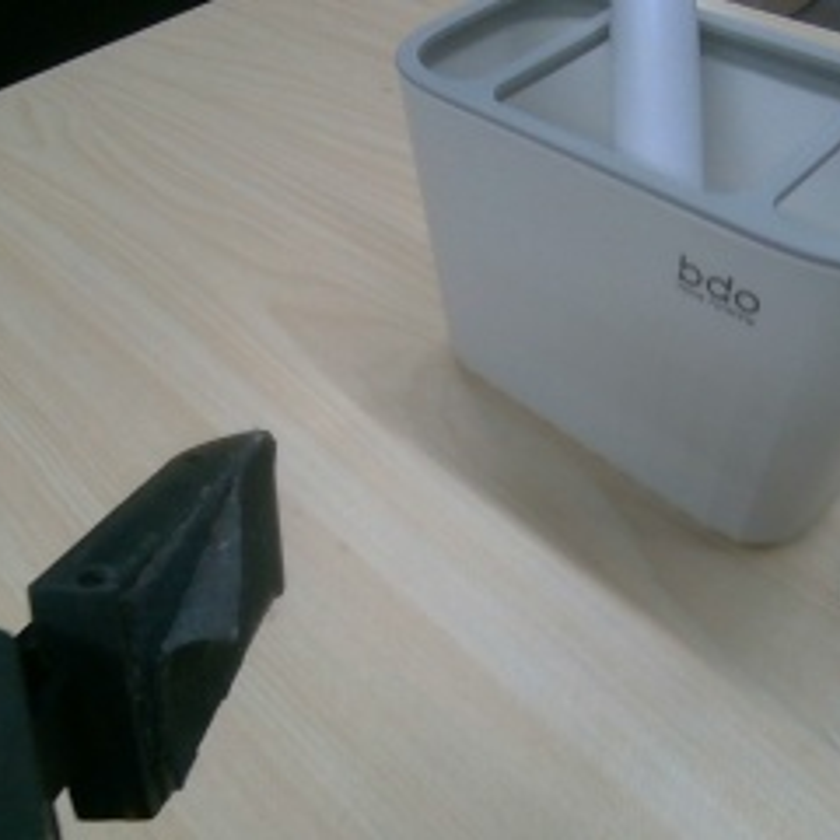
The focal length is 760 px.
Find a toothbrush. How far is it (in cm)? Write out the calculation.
Location: (673, 134)
Endpoints: (612, 94), (699, 91)
Span in the image = √((699 − 612)² + (94 − 91)²) = 87 px
Physical span ≈ 2.3 cm
Distance from the camera = focal length × physical span / span in the image = 760 × 2.3 / 87 = 20.1 cm
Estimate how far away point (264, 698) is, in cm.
20.9
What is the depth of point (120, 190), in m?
0.363
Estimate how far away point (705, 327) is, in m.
0.174
